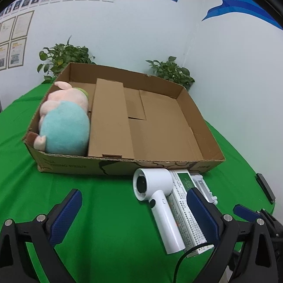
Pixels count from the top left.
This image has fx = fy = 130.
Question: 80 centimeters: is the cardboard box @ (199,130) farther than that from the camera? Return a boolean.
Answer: False

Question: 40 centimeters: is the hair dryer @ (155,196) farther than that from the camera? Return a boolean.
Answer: False

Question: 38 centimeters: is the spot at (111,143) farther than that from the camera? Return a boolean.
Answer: False

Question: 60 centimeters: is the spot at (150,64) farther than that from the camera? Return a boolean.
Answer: True

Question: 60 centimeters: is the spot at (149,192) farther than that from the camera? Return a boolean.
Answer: False

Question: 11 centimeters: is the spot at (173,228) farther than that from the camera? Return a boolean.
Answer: True

